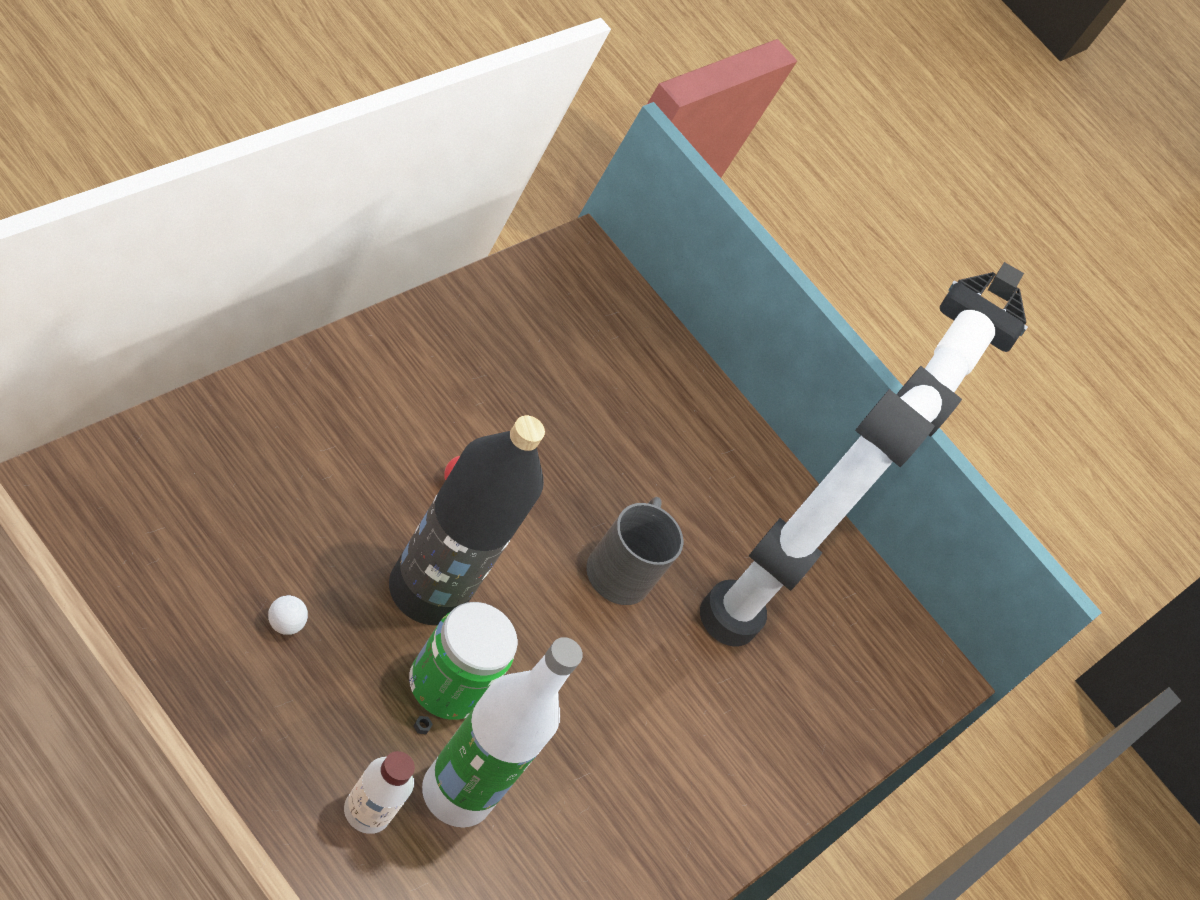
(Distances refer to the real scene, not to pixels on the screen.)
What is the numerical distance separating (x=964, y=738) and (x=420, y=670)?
174.8 cm

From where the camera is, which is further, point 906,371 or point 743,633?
point 906,371

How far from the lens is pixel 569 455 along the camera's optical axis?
231.3cm

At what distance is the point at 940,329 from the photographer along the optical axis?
4125 millimetres

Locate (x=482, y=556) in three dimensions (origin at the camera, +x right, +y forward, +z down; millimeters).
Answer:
(-119, 2002, 108)

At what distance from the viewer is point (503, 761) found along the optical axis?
1.87m

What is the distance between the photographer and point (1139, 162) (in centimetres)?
474.3

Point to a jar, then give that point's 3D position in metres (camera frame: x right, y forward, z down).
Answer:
(462, 659), at (-0.136, 1.965, 0.208)

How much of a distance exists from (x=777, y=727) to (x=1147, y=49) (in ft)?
10.97

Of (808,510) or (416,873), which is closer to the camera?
(416,873)

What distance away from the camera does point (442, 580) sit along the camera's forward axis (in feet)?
6.69

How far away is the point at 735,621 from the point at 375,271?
692mm

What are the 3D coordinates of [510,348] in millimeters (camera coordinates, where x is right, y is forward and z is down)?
(-107, 2370, -121)

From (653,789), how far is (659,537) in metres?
0.29

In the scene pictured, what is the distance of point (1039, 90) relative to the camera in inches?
187.00

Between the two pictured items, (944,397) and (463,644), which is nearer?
(463,644)

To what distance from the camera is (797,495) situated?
241.7cm

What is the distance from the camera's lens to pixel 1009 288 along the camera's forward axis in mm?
2324
